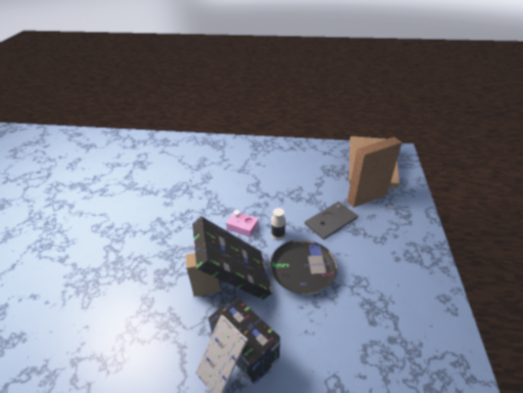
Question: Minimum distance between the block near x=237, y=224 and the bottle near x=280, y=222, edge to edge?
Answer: 5.0 cm

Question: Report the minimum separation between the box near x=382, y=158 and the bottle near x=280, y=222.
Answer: 24.9 cm

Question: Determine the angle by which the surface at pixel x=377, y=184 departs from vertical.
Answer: 0 degrees

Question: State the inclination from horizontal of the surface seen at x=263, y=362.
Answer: 90 degrees

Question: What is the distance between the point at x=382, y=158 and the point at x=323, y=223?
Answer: 26.1 cm

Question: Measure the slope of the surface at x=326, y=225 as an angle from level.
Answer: 4 degrees

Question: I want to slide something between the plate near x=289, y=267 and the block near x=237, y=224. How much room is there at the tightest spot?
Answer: 9.9 cm

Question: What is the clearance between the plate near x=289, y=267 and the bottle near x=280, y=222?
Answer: 3.1 cm

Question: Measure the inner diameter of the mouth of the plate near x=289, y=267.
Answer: 17.7 cm

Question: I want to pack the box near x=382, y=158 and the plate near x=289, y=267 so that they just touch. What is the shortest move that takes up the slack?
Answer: 21.3 cm

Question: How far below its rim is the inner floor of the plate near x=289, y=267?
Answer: 1.8 cm

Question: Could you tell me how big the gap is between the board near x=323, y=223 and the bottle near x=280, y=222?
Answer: 7.2 cm

